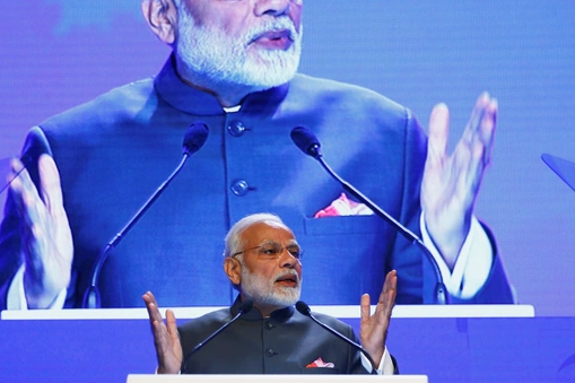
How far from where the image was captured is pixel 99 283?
155 inches

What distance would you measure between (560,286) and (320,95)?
46.9 inches

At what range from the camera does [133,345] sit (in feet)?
12.7

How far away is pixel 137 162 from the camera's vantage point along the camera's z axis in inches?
159

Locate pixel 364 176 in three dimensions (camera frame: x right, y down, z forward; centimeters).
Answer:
(30, -6, 400)

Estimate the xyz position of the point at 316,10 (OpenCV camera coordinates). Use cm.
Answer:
(12, -73, 417)

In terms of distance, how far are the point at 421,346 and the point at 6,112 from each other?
75.0 inches

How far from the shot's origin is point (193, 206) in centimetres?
397

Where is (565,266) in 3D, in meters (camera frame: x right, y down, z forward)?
(1.05, 0.28, 3.87)

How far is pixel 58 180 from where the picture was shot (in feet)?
13.3

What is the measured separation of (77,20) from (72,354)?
1373mm

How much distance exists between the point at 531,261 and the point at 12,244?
200cm

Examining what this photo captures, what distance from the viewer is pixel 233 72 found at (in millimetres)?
4109

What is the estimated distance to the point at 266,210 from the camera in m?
3.92

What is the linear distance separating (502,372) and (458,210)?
2.09 feet

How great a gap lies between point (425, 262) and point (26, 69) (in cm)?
179

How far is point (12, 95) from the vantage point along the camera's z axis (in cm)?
415

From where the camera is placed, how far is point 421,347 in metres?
3.84
